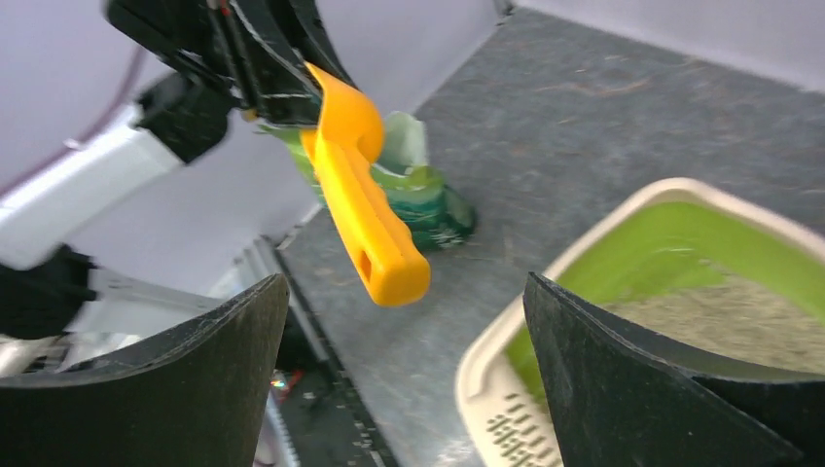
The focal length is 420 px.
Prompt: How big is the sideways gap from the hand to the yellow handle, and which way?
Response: Left: 0.006 m.

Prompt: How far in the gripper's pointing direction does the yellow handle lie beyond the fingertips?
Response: ~0.011 m.

